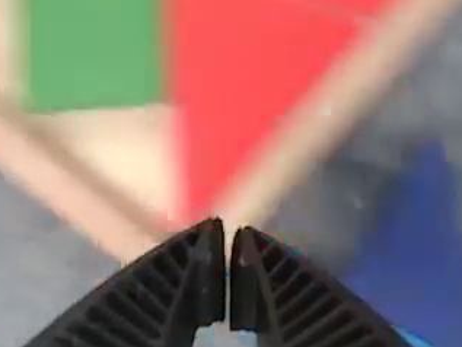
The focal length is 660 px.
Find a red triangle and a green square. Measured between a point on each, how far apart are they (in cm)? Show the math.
Red triangle: pixel (255, 32), depth ~ 16.4 cm
Green square: pixel (91, 13), depth ~ 16.6 cm
Offset in the image plane ~ 4.1 cm
Depth offset = 16.6 - 16.4 = 0.2 cm
Straight-line distance = sqrt(offset in the image plane**2 + depth offset**2) = sqrt(4.1**2 + 0.2**2) = 4.1 cm
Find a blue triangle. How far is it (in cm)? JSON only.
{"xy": [411, 270], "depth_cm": 17.1}
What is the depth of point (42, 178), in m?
0.163
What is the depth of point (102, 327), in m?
0.097
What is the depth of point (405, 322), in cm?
17.2
